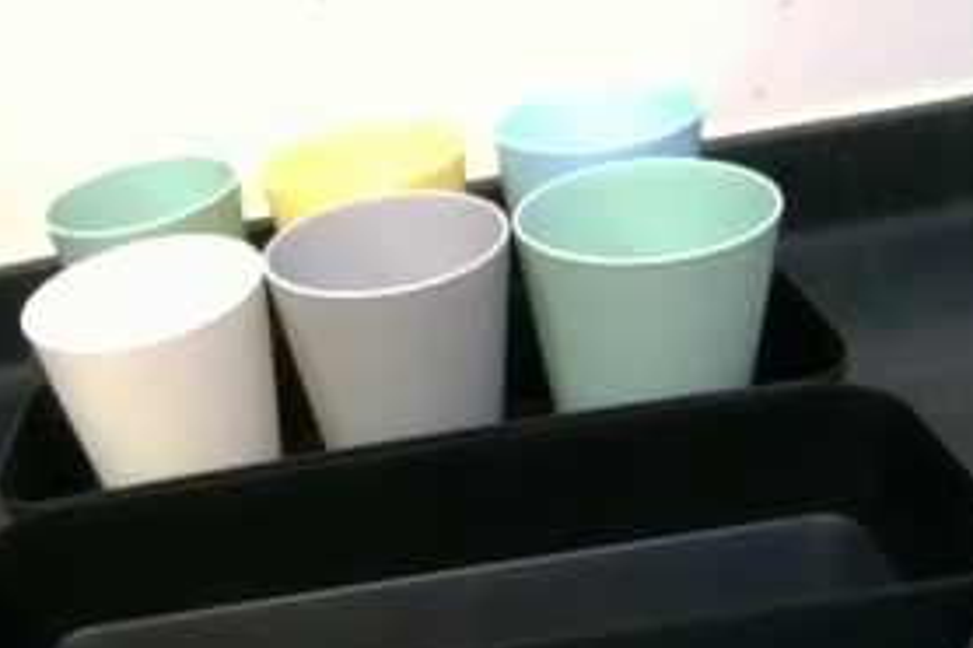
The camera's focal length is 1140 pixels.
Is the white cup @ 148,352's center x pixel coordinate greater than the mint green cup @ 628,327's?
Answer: No.
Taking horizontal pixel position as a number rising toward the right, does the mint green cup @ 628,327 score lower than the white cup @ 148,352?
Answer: No.
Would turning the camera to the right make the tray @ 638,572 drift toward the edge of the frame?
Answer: No.
